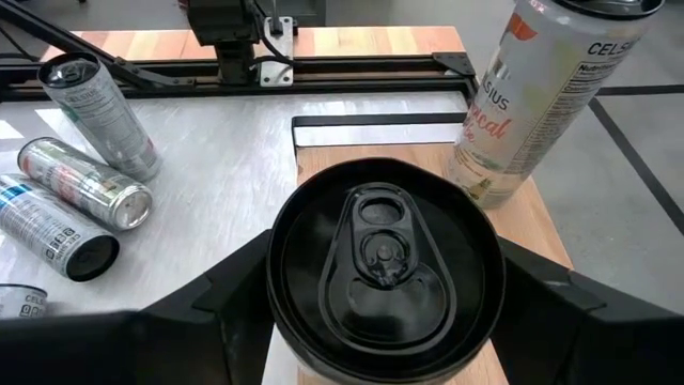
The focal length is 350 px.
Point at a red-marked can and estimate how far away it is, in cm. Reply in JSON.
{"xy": [569, 39], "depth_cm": 15.8}
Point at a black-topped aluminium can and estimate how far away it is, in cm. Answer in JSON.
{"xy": [77, 80], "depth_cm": 33.0}
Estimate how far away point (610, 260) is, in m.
1.259
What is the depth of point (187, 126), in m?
0.511
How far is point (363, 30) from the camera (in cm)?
66.3
